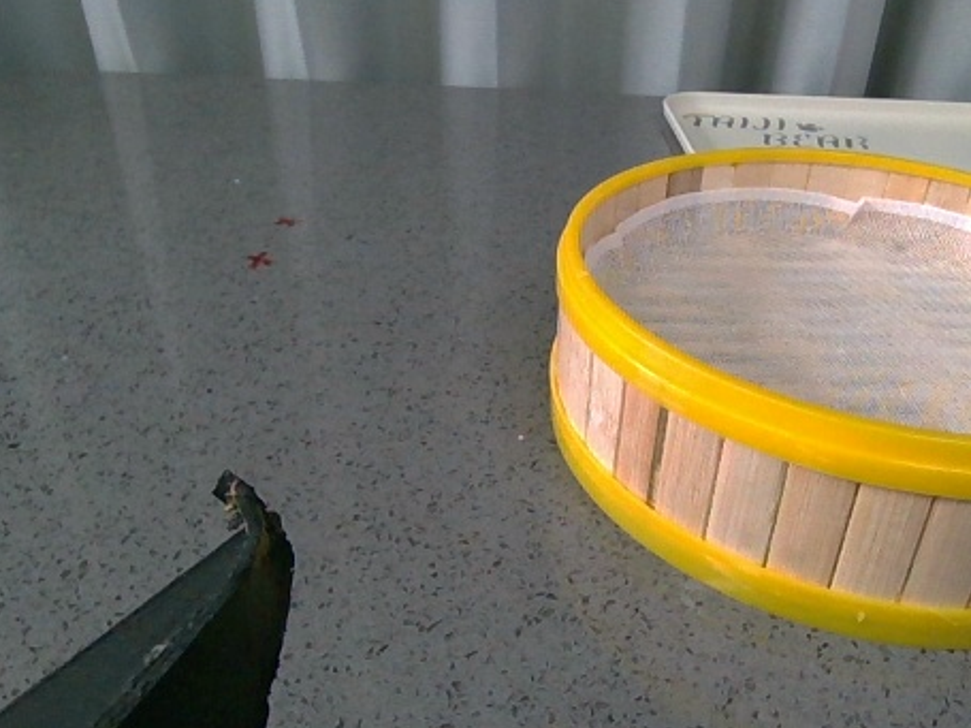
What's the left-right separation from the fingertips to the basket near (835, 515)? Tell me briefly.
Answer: Looks like 2.4 inches right.
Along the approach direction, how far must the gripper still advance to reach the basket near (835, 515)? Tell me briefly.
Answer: Roughly 3.6 inches.
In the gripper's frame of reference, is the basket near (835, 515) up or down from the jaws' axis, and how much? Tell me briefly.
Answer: You'd move 2.8 inches down.
